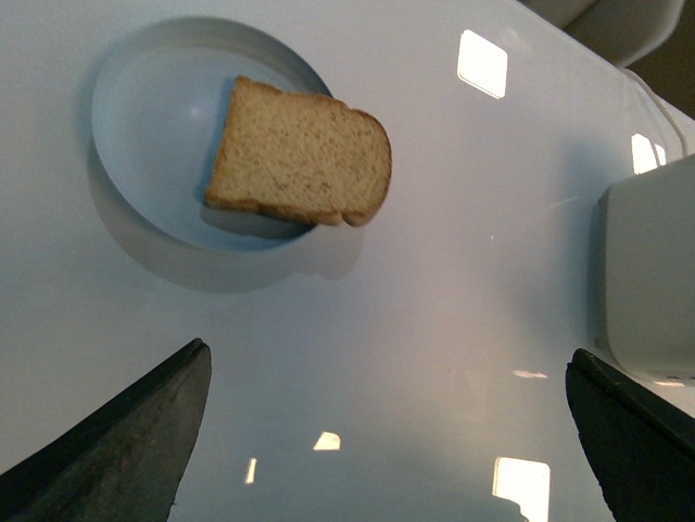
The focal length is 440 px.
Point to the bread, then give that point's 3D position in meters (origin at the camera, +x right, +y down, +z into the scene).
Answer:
(301, 156), at (-0.036, -0.089, 0.346)

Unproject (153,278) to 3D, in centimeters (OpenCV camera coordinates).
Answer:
(-13.9, 0.8, 31.0)

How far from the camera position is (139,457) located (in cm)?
7.2

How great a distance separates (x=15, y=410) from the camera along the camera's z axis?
26.1 cm

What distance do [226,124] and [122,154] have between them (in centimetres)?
8.0

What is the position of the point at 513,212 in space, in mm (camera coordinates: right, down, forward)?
(190, -62, 495)

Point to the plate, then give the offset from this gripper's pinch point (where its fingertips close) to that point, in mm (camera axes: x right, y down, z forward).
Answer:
[153,135], offset (-157, -122, 229)

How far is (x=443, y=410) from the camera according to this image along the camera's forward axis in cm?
39.3

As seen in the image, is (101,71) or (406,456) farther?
(406,456)

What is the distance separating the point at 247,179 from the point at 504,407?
322 mm

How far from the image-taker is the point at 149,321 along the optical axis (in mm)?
302

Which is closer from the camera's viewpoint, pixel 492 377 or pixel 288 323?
pixel 288 323

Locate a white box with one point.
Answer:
(648, 273)

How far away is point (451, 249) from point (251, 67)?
0.25m

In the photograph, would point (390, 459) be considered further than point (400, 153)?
No

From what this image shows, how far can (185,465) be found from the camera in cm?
9.1

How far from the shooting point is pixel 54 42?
31.8cm

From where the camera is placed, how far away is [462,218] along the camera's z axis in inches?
18.01

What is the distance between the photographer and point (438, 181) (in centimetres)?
45.4

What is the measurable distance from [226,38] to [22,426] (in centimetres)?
32.3
